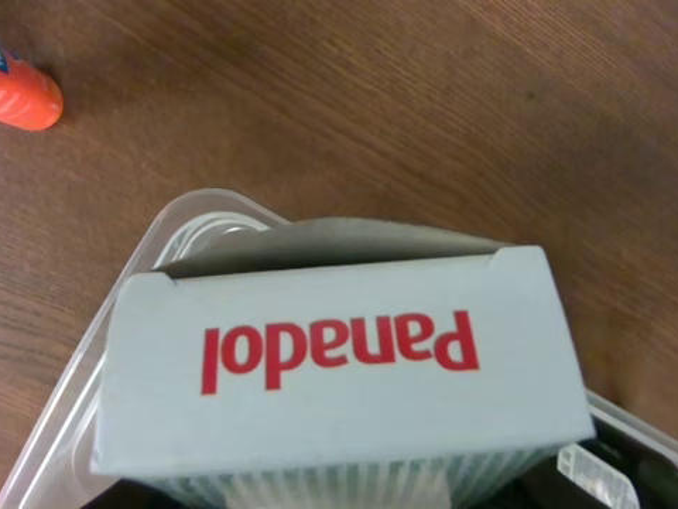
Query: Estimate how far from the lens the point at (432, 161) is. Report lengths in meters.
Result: 0.252 m or so.
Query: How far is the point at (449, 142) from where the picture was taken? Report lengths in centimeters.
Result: The point at (449, 142) sits about 25.3 cm away.
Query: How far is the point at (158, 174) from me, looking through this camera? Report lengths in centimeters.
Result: 23.0 cm, roughly.
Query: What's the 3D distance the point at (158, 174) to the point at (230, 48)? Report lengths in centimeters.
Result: They're about 7.2 cm apart.
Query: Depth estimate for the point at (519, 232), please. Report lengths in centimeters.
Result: Approximately 26.5 cm.
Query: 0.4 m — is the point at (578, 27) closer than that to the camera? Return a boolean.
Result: True
